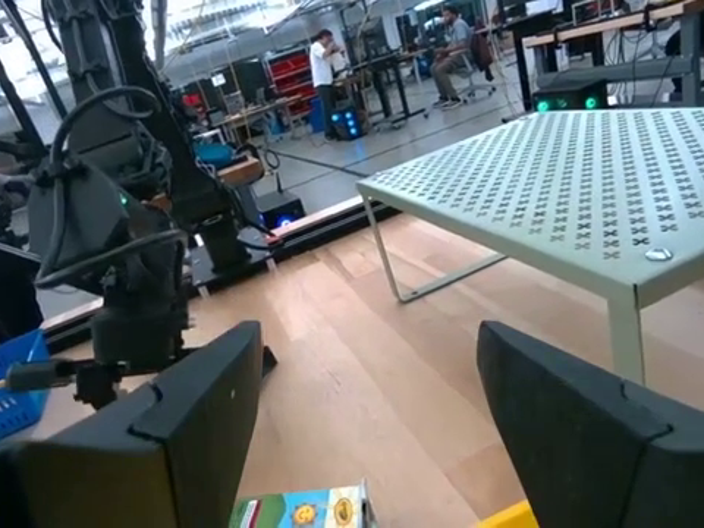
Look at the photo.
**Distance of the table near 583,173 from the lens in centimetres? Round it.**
It's 31 cm away.

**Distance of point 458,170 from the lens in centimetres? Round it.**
It's 40 cm away.

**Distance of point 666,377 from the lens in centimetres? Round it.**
It's 32 cm away.

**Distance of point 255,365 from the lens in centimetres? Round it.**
It's 10 cm away.

